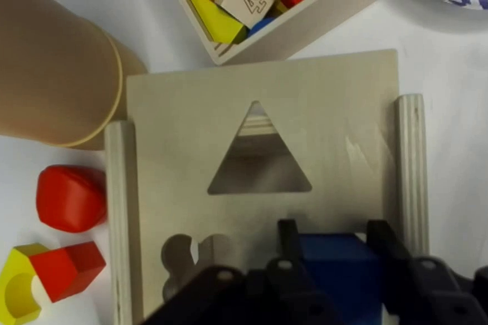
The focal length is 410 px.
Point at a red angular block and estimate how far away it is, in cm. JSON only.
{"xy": [68, 266], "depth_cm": 30.3}
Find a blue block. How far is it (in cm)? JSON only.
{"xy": [343, 266], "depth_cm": 14.6}
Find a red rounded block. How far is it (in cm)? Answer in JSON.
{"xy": [71, 199], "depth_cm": 30.1}
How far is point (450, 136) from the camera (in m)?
0.29
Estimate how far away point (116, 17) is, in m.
0.33
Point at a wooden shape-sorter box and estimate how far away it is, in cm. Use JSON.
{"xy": [262, 146], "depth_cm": 18.4}
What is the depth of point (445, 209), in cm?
29.4
